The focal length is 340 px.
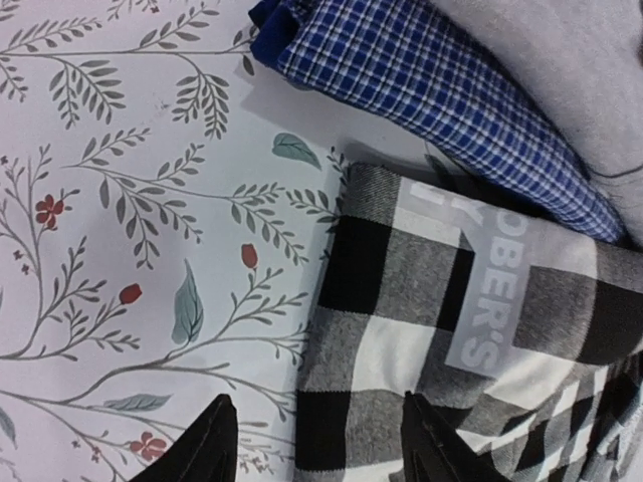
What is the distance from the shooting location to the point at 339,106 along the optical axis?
149mm

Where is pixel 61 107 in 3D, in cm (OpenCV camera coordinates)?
(-10.5, -5.3, 10.6)

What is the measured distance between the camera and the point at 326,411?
0.448 feet

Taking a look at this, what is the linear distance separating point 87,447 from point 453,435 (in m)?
0.14

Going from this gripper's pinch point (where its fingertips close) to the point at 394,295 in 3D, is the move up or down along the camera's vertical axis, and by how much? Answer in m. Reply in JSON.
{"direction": "up", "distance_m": 0.027}

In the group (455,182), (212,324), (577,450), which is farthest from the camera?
(577,450)

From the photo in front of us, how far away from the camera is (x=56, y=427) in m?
0.10

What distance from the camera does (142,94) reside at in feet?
0.39

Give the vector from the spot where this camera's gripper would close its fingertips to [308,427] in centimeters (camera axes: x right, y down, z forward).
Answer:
(-0.5, 3.1, 3.9)

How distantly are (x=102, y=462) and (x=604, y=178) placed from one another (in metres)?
0.24

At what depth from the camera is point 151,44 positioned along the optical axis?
4.69 inches

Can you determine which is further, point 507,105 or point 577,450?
point 577,450

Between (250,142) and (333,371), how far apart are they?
0.10m

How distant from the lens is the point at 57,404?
10.3 centimetres

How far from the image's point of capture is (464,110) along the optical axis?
0.328 ft

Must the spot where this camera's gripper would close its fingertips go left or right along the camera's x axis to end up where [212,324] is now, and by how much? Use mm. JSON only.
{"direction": "left", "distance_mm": 42}

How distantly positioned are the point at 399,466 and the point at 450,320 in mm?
80

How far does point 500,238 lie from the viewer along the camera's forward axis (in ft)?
0.47

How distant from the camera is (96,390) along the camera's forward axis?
110 millimetres

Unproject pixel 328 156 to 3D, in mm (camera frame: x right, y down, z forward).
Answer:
(4, -35, 146)

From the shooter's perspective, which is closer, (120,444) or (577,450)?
(120,444)

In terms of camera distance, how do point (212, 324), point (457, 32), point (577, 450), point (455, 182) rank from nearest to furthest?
point (457, 32)
point (212, 324)
point (455, 182)
point (577, 450)

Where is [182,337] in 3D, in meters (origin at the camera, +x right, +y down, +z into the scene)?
(-0.054, 0.040, 0.124)

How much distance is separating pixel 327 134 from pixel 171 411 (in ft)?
0.45

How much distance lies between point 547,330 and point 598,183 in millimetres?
64

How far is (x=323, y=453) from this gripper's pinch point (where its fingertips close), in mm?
56

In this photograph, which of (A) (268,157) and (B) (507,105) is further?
(A) (268,157)
